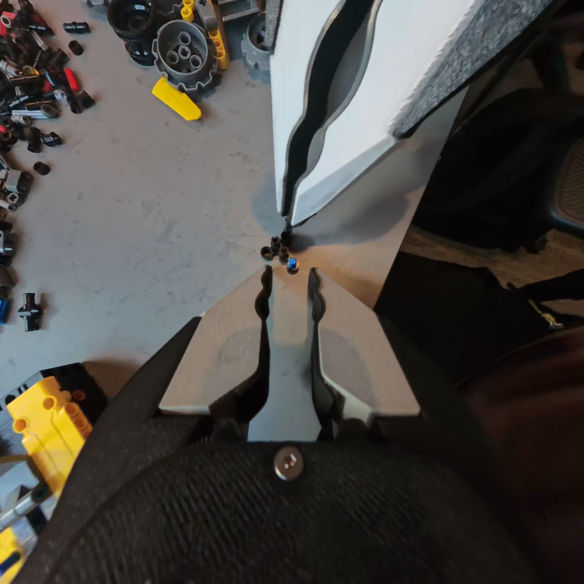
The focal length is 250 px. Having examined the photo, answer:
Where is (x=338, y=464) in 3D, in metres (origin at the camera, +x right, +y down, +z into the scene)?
(0.010, 0.035, 0.050)

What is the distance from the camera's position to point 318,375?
0.074 m

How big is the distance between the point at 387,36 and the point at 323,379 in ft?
0.337

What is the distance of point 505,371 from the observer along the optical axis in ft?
0.677

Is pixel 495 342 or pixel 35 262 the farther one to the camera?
pixel 495 342

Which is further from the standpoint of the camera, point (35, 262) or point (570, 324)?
point (570, 324)

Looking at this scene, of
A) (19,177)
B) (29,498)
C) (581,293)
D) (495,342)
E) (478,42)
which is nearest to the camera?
(478,42)

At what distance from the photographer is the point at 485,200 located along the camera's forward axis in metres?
0.582

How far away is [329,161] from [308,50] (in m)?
0.037

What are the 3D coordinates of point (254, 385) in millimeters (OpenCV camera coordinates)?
(-11, 27, 70)

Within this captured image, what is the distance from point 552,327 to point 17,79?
47.6cm

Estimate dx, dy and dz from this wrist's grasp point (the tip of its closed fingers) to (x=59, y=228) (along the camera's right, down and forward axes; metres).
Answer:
(-0.154, -0.027, 0.010)

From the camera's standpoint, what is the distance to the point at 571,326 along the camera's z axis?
0.767ft

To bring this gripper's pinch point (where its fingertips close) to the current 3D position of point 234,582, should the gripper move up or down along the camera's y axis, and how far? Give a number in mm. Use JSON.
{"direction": "down", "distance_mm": 59}

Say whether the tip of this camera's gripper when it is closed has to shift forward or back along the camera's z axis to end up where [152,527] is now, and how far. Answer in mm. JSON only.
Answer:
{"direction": "back", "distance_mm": 111}

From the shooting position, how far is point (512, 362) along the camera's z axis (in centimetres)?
21.4

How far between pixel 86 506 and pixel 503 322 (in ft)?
1.029

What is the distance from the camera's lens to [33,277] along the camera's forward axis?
16.0 centimetres

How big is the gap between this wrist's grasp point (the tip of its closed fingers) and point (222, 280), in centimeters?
4.5

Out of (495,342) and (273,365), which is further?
(495,342)

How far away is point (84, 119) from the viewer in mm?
169

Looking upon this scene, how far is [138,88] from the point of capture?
0.171m

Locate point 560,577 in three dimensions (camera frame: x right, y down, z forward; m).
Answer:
(0.129, 0.137, 0.118)

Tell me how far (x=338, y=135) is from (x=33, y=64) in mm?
229

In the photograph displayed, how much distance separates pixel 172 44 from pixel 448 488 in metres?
0.250

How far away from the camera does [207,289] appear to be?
15.6 centimetres

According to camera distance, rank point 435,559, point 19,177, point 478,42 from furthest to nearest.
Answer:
point 19,177 > point 478,42 > point 435,559
